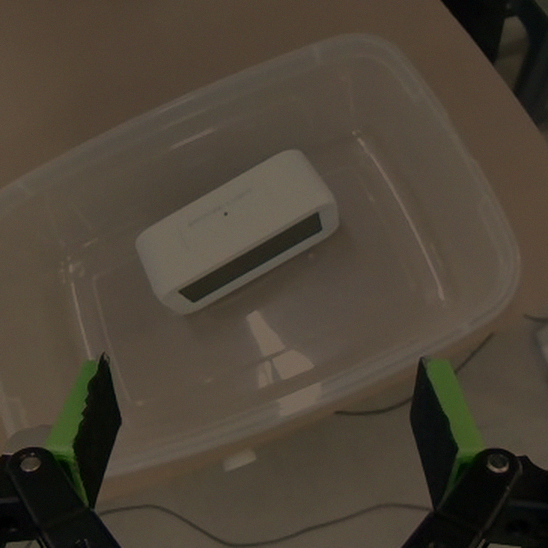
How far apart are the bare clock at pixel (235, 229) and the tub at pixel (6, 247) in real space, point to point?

~6.8 inches

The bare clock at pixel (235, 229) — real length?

close to 5.2 inches

